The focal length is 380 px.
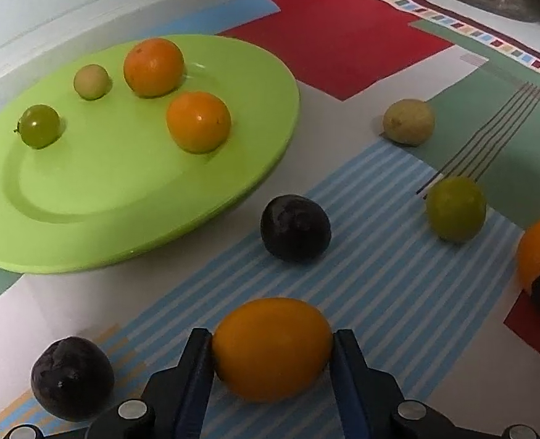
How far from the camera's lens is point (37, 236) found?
0.151 meters

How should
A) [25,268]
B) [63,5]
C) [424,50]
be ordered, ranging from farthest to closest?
[424,50]
[63,5]
[25,268]

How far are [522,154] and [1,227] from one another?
0.296 metres

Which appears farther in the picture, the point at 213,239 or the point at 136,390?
the point at 213,239

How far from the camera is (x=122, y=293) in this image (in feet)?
0.479

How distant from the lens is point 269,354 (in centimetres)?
10.0

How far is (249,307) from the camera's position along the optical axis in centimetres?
11.0

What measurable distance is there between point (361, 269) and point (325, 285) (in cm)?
1.7

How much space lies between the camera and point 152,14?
0.286 metres

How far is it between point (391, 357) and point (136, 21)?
0.312 metres

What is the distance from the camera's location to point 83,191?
18.1 centimetres

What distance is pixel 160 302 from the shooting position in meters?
0.143

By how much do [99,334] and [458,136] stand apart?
0.709 ft

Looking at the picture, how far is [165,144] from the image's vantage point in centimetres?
20.0

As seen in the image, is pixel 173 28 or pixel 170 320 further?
pixel 173 28

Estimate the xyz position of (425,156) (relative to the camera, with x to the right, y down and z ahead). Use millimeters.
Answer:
(85, -35, 193)

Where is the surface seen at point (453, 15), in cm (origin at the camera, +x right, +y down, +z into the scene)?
(21.6, -24.5, 36.3)
